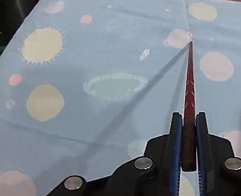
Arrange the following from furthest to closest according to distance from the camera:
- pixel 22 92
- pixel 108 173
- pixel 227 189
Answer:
pixel 22 92, pixel 108 173, pixel 227 189

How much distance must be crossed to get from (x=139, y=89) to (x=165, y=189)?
19.8cm

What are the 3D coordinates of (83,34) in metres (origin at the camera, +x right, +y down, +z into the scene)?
(-0.055, -0.087, 0.314)

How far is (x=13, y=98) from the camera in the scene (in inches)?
10.36

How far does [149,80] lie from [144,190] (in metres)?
0.205

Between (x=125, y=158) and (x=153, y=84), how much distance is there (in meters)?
0.095

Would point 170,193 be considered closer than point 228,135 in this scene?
Yes

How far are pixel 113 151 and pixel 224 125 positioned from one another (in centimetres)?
12.3

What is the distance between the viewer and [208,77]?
268 millimetres

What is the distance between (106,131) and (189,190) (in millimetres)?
101

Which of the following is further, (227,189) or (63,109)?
(63,109)

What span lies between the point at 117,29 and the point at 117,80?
8.7 cm

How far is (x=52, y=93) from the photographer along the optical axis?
265mm

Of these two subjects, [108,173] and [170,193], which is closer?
[170,193]

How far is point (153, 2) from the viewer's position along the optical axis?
0.348 meters

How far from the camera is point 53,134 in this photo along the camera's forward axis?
0.239 m

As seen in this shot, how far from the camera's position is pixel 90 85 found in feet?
0.883

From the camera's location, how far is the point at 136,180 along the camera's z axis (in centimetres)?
7.2

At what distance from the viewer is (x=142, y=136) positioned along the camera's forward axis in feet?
0.769

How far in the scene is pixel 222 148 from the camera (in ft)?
0.275

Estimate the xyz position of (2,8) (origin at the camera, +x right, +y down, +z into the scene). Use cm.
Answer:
(-31.7, -20.1, 50.1)

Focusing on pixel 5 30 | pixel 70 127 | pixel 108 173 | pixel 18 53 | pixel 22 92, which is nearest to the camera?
pixel 108 173

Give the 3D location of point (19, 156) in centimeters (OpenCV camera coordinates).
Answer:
(-11.3, 6.5, 22.6)
